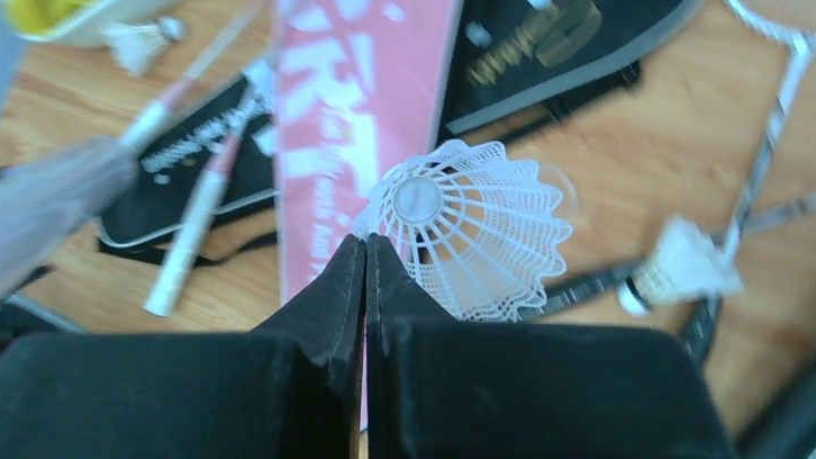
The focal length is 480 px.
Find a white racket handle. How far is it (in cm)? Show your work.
Position in the image: (210, 189)
Endpoints: (156, 314), (217, 172)
Apparent size = √((217 - 156)² + (314 - 172)²) = 155 px
True size ≈ 16.2 cm
Distance from the camera = focal length × true size / apparent size = 480 × 16.2 / 155 = 50.2 cm
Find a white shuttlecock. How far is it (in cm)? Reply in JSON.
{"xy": [687, 272], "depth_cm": 36.5}
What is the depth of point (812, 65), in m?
0.408
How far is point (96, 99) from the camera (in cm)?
61.9
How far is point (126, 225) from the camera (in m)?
0.555
